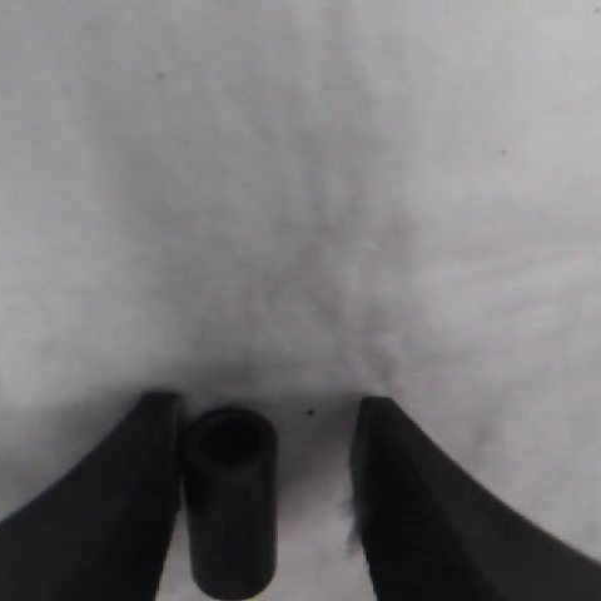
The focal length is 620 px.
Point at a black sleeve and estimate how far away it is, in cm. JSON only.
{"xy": [232, 500], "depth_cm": 10.9}
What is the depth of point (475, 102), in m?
0.103
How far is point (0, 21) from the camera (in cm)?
8.6
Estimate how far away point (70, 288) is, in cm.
10.5
